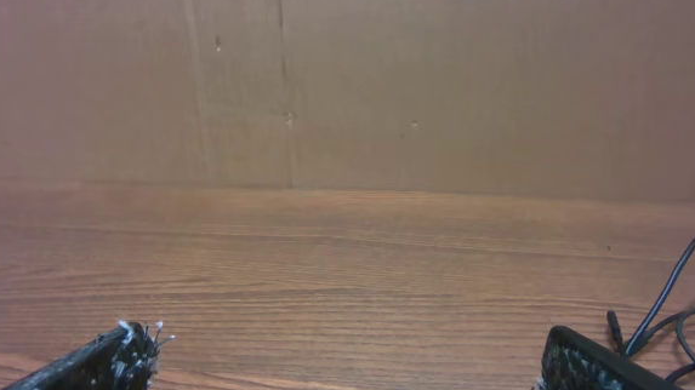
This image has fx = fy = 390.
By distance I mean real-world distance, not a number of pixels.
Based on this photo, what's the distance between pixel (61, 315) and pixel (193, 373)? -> 17.1 cm
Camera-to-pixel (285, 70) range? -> 58.5 cm
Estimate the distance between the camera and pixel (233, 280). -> 42.7 cm
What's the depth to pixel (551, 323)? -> 35.3 cm
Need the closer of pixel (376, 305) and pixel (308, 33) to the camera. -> Pixel (376, 305)
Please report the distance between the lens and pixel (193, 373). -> 31.3 cm
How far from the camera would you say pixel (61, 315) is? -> 38.1 cm
